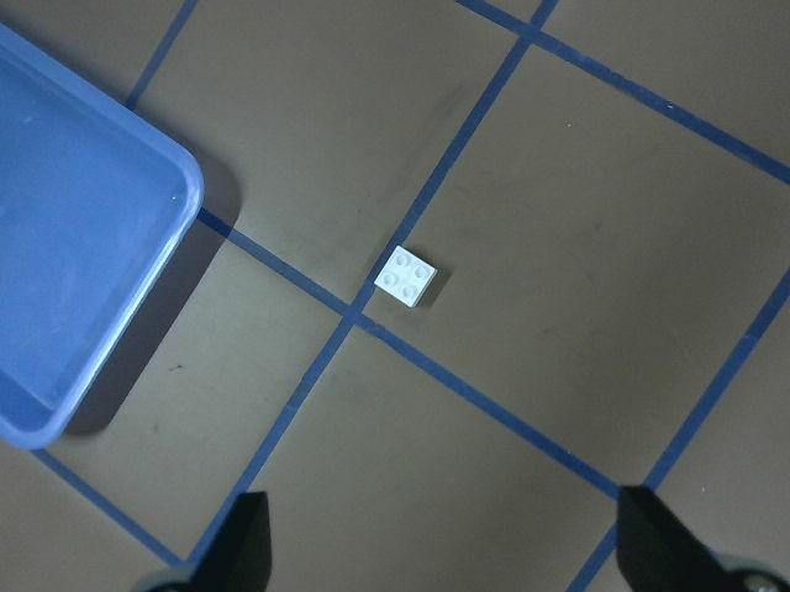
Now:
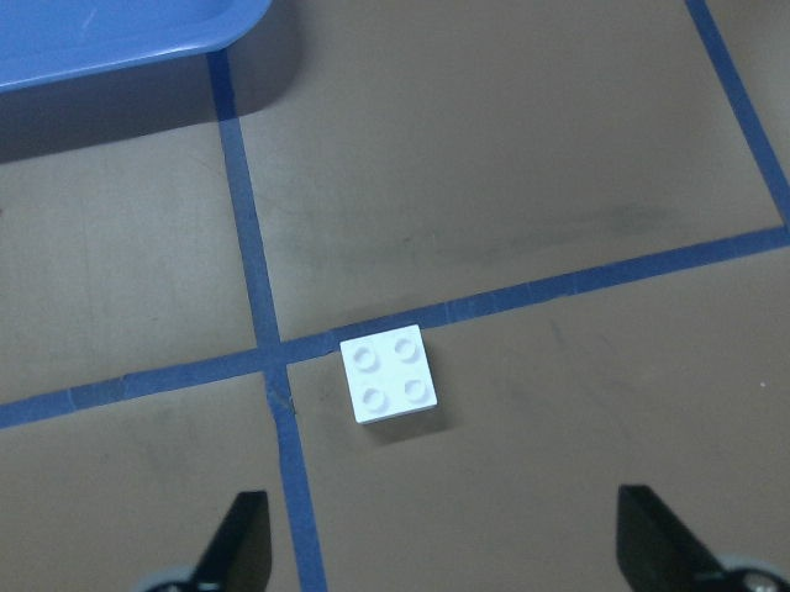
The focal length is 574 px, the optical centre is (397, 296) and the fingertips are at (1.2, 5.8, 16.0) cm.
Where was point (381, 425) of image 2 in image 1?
[422, 299]
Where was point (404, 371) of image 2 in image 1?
[410, 269]
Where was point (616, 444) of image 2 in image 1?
[525, 215]
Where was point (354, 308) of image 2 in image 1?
[366, 262]
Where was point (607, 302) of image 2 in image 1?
[470, 154]
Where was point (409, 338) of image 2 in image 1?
[399, 254]
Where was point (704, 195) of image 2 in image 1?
[466, 58]
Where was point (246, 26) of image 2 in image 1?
[200, 188]
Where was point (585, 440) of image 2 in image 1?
[512, 225]
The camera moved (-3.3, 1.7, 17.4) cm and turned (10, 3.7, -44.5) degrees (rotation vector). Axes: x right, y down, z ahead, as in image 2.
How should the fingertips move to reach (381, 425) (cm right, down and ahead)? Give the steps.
Same point in image 1: (422, 299)
Lens distortion: small
Without the rotation = (422, 299) rotated by (-10, -3.7, 44.5) degrees = (342, 394)
Shift in x = 342 - 381 = -39 px
Pixels from centre = 342 - 397 = -55 px
Depth = (focal length * move right - pixels from centre * move ahead) / shift = (574 * (-3.3) - (-55) * 17.4) / (-39) = (-1894.2 - (-957)) / (-39) = -937.2 / (-39) = 24.0 cm
Right of the camera = (x - centre x) * depth / focal length = (381 - 397) * 24.0 / 574 = -0.7 cm
Down from the camera = (y - centre y) * depth / focal length = (425 - 296) * 24.0 / 574 = 5.4 cm
Offset = (right, down, depth) - fingertips = (-0.7, 5.4, 24.0) - (1.2, 5.8, 16.0) = (-1.9, -0.4, 8.0) cm
Between the fingers? no
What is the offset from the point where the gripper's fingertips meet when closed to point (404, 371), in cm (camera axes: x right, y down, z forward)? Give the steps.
Same point in image 1: (410, 269)
Lens distortion: small
Without the rotation = (410, 269) rotated by (-10, -3.7, 44.5) degrees = (354, 363)
Shift in x = 354 - 404 = -50 px
Pixels from centre = 354 - 397 = -43 px
Depth = (focal length * move right - pixels from centre * move ahead) / shift = (574 * (-3.3) - (-43) * 17.4) / (-50) = (-1894.2 - (-748.2)) / (-50) = -1146 / (-50) = 22.9 cm
Right of the camera = (x - centre x) * depth / focal length = (404 - 397) * 22.9 / 574 = 0.3 cm
Down from the camera = (y - centre y) * depth / focal length = (371 - 296) * 22.9 / 574 = 3.0 cm
Offset = (right, down, depth) - fingertips = (0.3, 3.0, 22.9) - (1.2, 5.8, 16.0) = (-0.9, -2.8, 6.9) cm
Between the fingers? no
